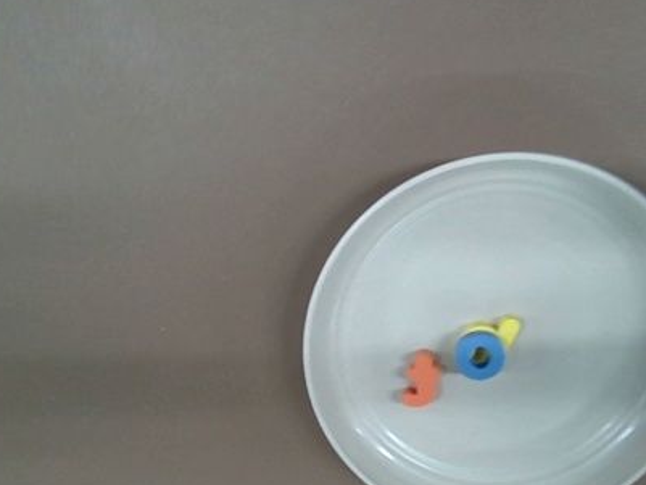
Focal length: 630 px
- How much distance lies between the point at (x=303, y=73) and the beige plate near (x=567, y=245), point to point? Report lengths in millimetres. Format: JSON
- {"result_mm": 152}
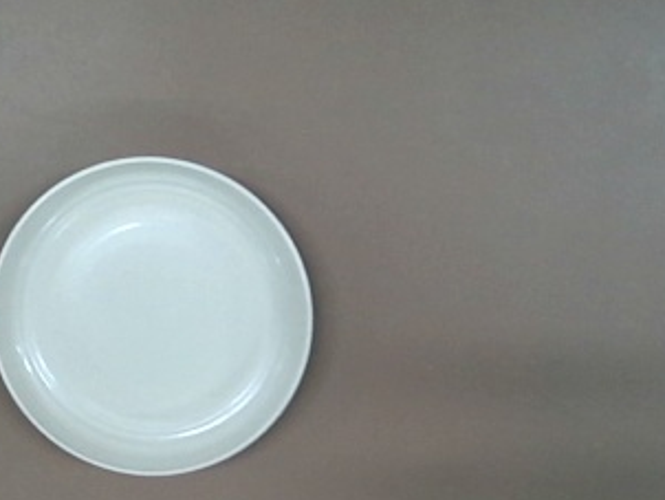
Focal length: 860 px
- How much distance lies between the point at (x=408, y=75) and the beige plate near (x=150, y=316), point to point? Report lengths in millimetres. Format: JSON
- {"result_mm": 216}
